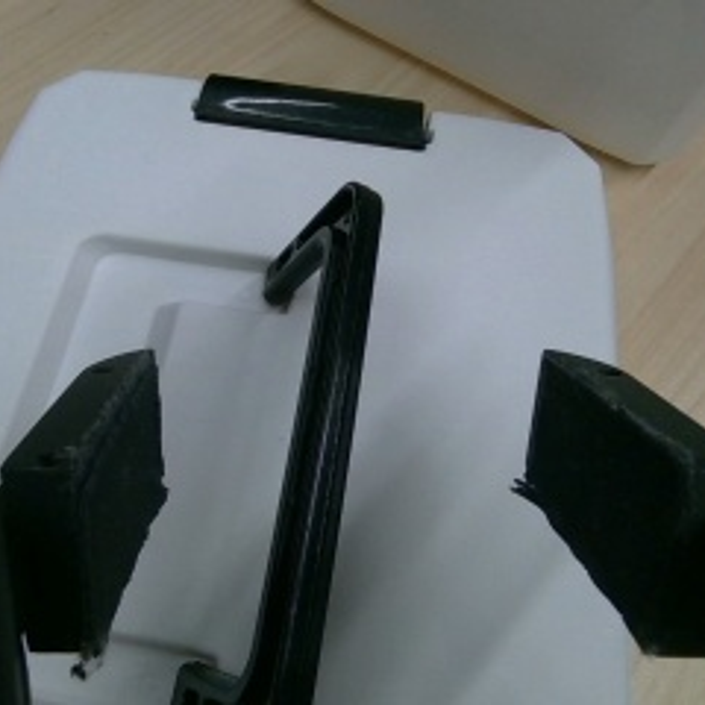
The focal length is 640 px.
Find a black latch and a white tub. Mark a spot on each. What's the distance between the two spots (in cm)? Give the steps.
Black latch: pixel (309, 113), depth ≈ 18.4 cm
White tub: pixel (577, 57), depth ≈ 19.0 cm
Difference across the image ≈ 8.3 cm
Depth difference = 19.0 - 18.4 = 0.6 cm
Distance = sqrt(difference across the image^2 + depth difference^2) = sqrt(8.3^2 + 0.6^2) = 8.3 cm
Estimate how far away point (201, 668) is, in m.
0.126
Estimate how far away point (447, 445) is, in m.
0.150
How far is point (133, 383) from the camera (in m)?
0.089
